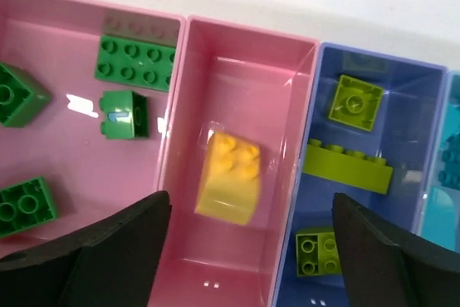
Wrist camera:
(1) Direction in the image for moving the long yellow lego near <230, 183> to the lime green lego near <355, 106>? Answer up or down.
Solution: up
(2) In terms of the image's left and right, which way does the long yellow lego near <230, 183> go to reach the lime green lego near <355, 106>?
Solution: right
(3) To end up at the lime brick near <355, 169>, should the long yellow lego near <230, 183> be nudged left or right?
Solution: right
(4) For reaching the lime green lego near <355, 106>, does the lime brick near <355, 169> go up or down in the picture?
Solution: up
